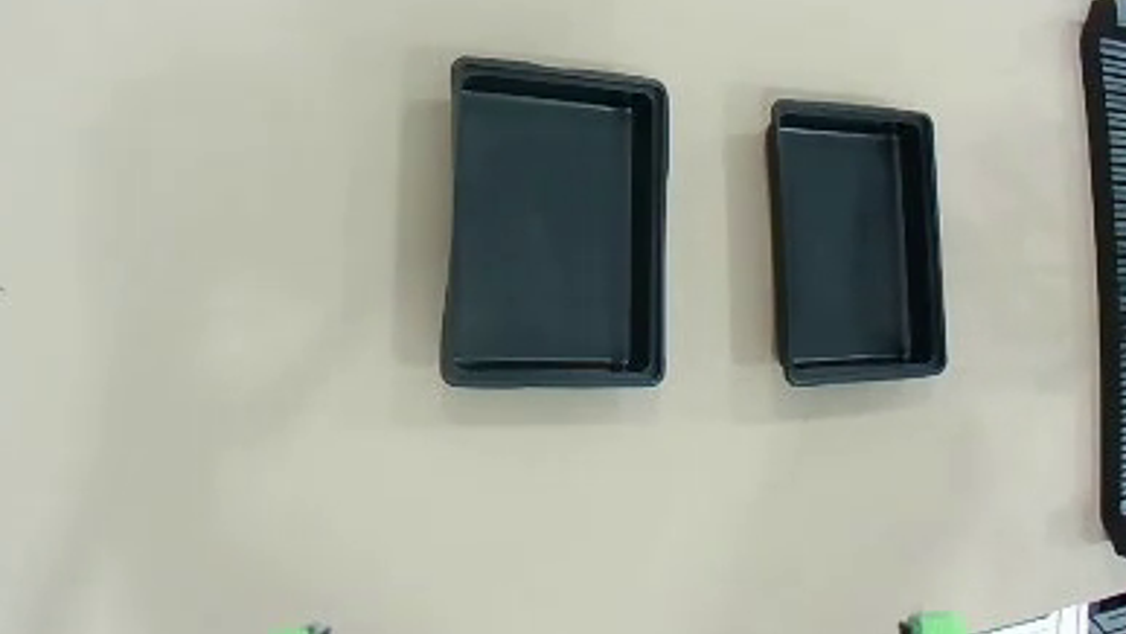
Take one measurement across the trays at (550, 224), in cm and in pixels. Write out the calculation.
True size ≈ 13.0 cm
Edge pixels: (451, 223), (663, 226)
Size in pixels = √((663 - 451)² + (226 - 223)²) = 212 px
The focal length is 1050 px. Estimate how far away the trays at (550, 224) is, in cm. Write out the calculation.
Distance = focal length · true size / size in pixels = 1050 · 13.0 / 212 = 64.4 cm
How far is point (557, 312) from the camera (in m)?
0.64
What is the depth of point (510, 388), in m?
0.60
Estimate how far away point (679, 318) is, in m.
0.68
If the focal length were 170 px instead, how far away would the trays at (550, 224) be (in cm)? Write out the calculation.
Distance = focal length · true size / size in pixels = 170 · 13.0 / 212 = 10.4 cm
